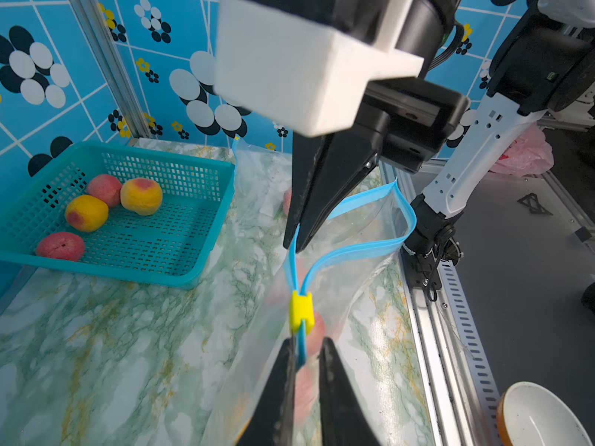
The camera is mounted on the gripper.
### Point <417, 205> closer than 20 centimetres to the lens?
No

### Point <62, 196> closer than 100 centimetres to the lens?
Yes

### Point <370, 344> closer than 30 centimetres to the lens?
No

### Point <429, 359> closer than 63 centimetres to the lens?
Yes

